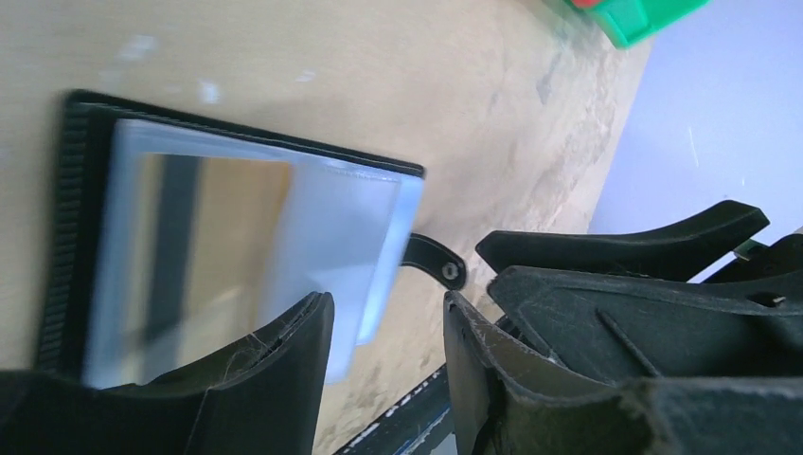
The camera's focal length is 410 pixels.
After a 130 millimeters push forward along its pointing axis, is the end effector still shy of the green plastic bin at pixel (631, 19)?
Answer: Yes
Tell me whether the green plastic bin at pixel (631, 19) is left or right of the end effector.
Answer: right
